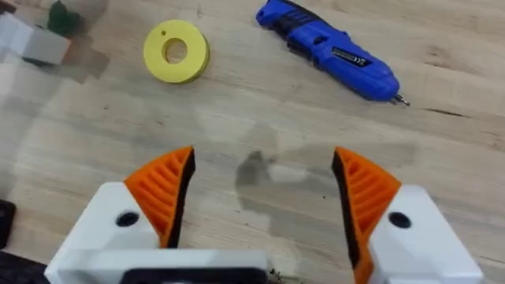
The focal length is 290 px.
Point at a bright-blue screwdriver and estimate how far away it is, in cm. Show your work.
Position in the image: (327, 48)
Opposite edges: (324, 71), (348, 35)
Span in pixels = sqrt((348 - 324)**2 + (71 - 35)**2) = 43 px
Real span ~ 5.3 cm
Distance = focal length * real span / span in pixels = 290 * 5.3 / 43 = 35.7 cm
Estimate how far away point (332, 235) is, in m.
0.396
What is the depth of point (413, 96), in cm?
39.4
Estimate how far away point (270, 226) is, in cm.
40.2
